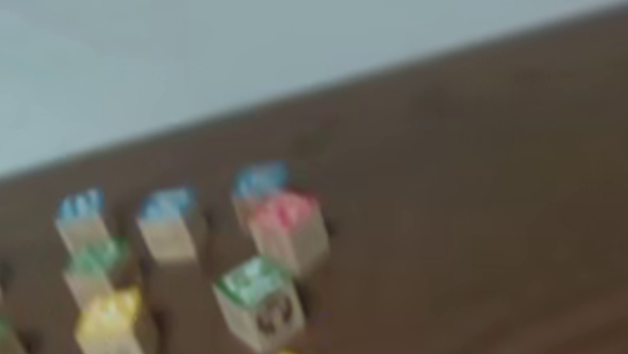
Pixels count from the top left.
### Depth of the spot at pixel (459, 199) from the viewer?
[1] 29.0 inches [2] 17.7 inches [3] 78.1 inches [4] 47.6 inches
[2]

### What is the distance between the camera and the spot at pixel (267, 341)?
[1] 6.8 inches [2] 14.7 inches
[2]

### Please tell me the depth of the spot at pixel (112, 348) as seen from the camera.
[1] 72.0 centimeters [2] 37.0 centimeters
[2]

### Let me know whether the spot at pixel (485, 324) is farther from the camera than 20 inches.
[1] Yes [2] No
[2]

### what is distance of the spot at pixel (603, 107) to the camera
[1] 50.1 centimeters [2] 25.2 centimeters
[1]

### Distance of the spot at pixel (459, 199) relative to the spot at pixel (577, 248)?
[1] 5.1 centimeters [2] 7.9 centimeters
[2]

